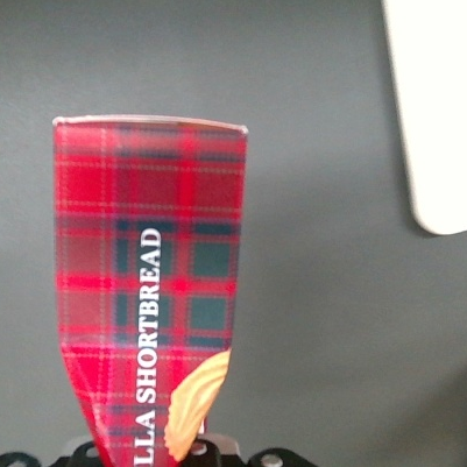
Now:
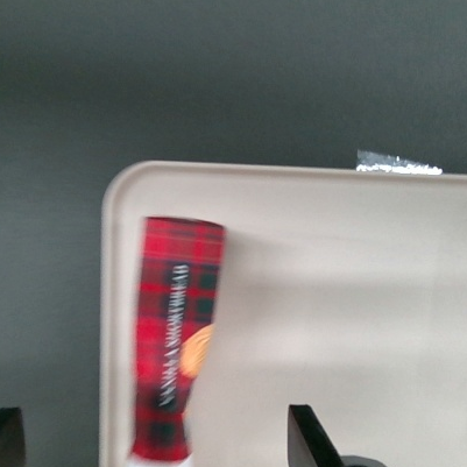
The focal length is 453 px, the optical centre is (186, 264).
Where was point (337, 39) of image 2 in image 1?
out of view
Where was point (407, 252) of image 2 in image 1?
out of view
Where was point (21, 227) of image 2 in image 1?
[314, 27]
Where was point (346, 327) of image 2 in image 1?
out of view
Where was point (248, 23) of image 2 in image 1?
out of view
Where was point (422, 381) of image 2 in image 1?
out of view
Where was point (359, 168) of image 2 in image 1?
out of view
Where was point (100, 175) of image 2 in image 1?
out of view
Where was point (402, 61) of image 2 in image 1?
out of view
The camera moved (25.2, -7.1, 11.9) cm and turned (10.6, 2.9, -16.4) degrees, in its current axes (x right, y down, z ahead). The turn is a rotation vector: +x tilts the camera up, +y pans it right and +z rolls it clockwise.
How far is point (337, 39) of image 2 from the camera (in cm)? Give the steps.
Match in image 1: out of view, so can't triangulate
Depth ≈ 32.1 cm
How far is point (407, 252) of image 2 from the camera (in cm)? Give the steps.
Match in image 1: out of view, so can't triangulate
Depth ≈ 33.5 cm
